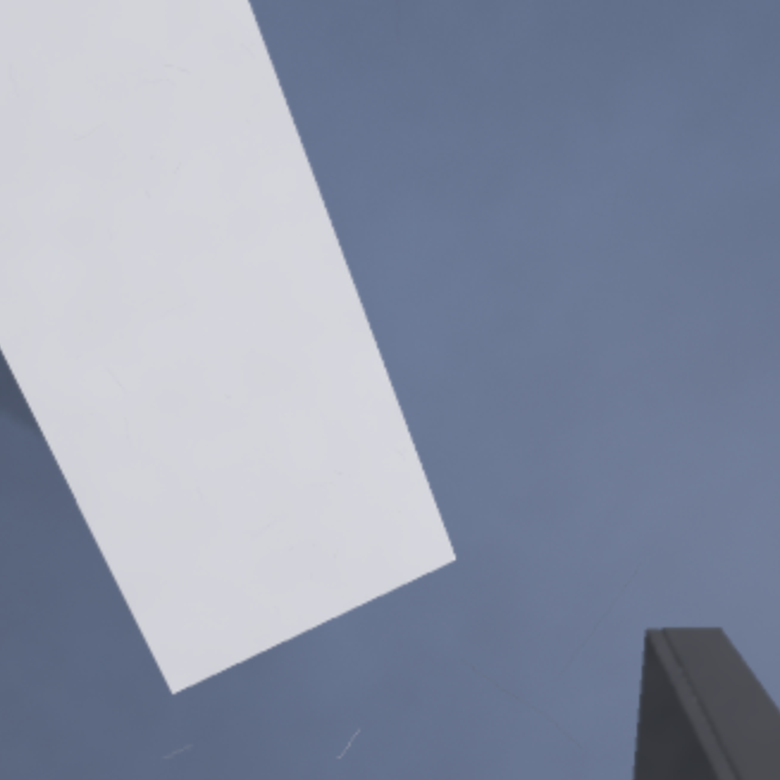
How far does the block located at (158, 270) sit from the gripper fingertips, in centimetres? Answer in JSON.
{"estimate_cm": 9.3}
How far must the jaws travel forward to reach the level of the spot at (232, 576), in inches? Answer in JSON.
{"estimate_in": 3.7}
